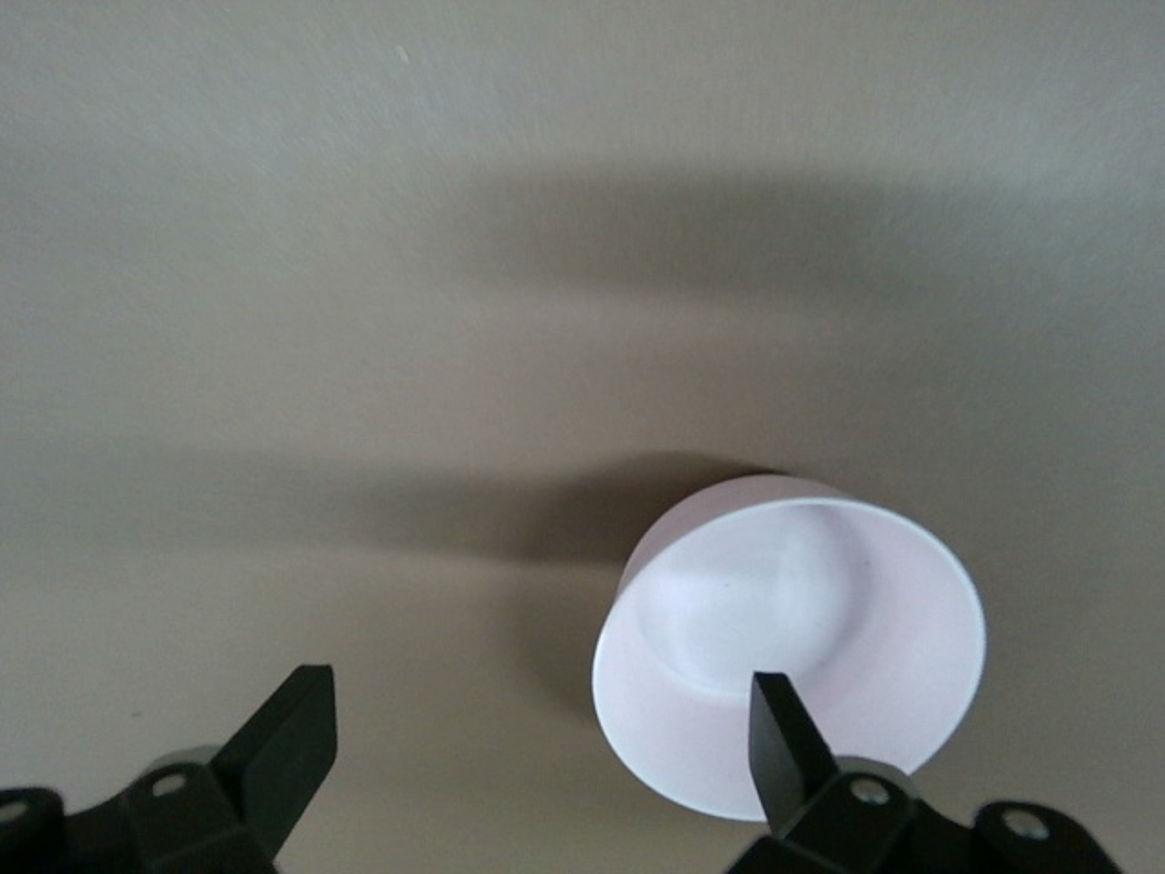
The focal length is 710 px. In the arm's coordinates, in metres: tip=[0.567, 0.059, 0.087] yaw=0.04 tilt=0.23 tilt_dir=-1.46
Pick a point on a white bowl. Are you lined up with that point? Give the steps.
White bowl: at (794, 578)
Going straight down, the gripper lands at: (553, 544)
Offset right in the image ~ 0.085 m
Offset up in the image ~ -0.015 m
Image right, in the arm's axes = (cos(yaw), sin(yaw)) = (cos(0.04), sin(0.04)) = (0.999, 0.040)
Image up, in the arm's axes = (-sin(yaw), cos(yaw)) = (-0.040, 0.999)
Move = offset right * image right + offset up * image up = 0.085 * (0.999, 0.040) + (-0.015) * (-0.040, 0.999) = (0.086, -0.012) m
Target = tip + move = (0.567, 0.059) + (0.086, -0.012) = (0.653, 0.047) m
Length of the move = sqrt(0.086**2 + (-0.012)**2) = 0.087 m
Lined up (within 0.02 m)? 0.087 >= 0.02, so no
